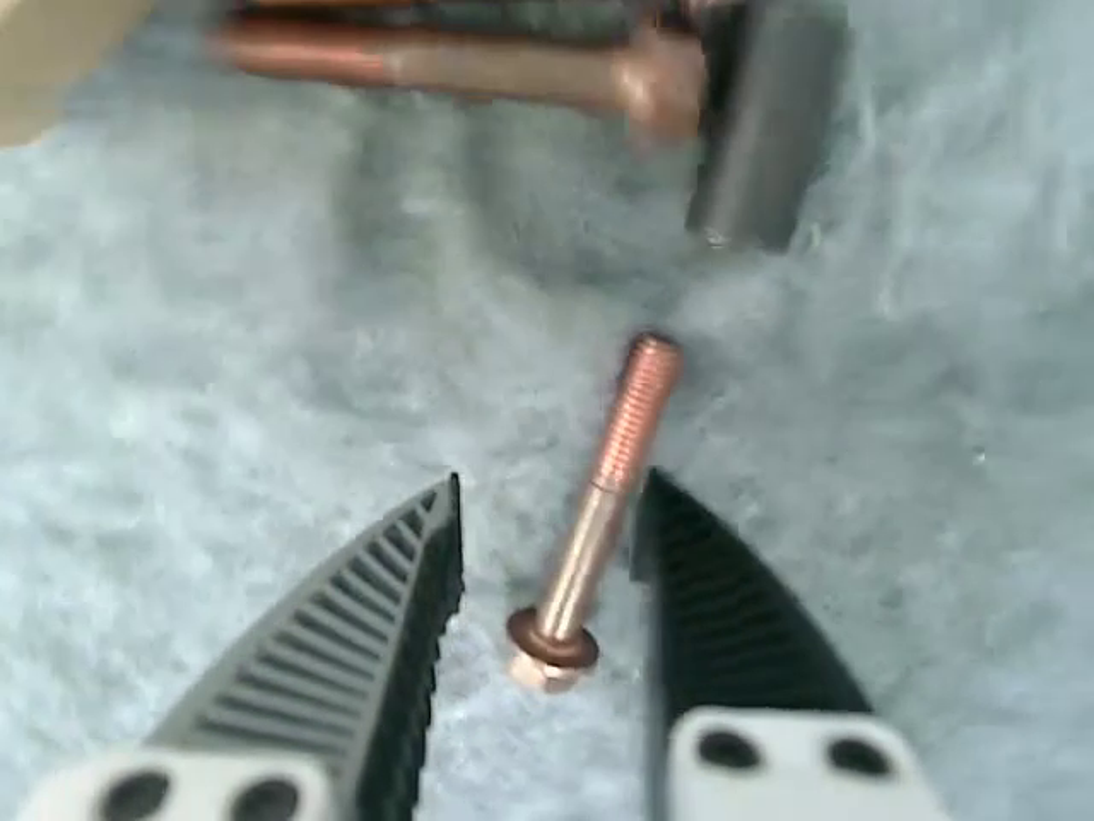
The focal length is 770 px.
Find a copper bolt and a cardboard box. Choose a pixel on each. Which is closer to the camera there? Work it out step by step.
Copper bolt: pixel (556, 649), depth ~ 16.2 cm
Cardboard box: pixel (62, 55), depth ~ 11.3 cm
Comparison: 11.3 < 16.2
Closer to the camera: cardboard box
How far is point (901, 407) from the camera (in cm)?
14.7
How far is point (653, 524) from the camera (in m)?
0.121
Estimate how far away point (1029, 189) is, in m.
0.132
